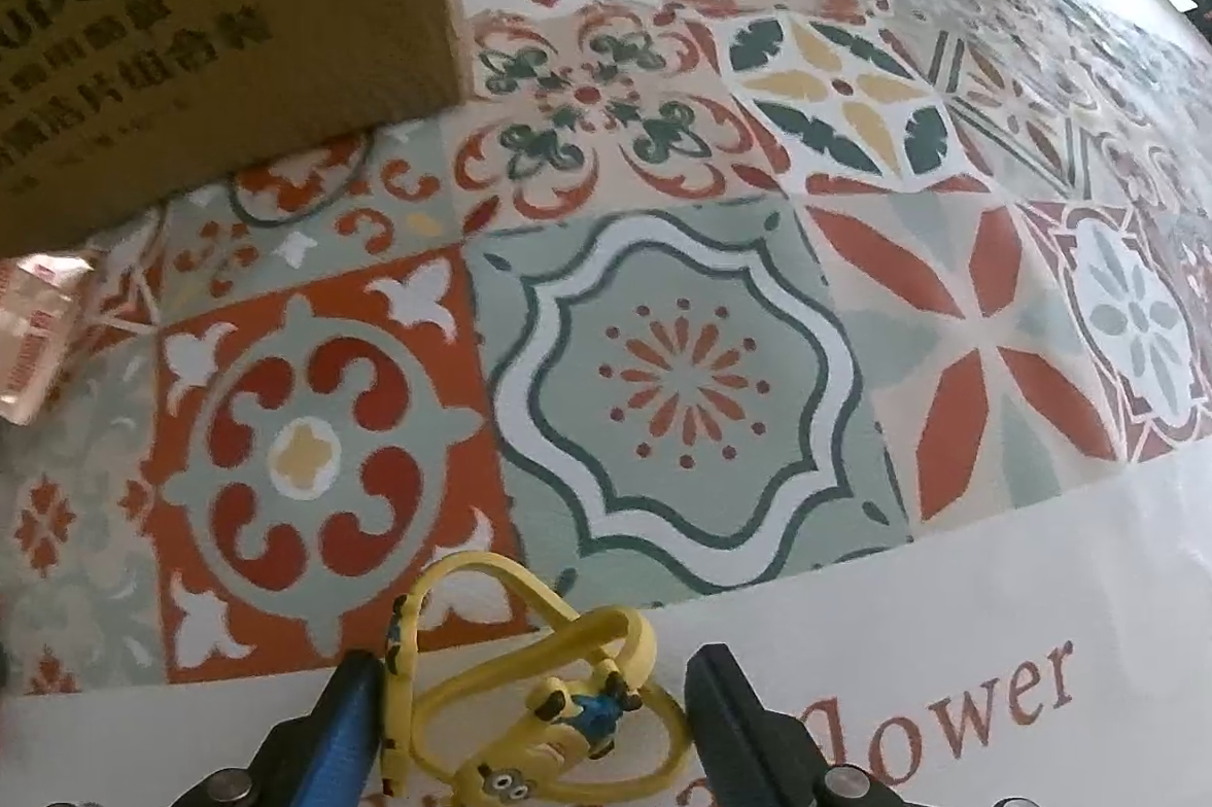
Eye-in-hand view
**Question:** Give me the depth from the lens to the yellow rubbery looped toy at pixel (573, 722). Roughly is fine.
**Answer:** About 4in.

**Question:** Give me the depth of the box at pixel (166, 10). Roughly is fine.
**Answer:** About 4in.

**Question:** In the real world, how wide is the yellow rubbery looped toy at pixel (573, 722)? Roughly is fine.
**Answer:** Looks like 2in.

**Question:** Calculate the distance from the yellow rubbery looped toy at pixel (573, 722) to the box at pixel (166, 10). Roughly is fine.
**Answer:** Approximately 7in.

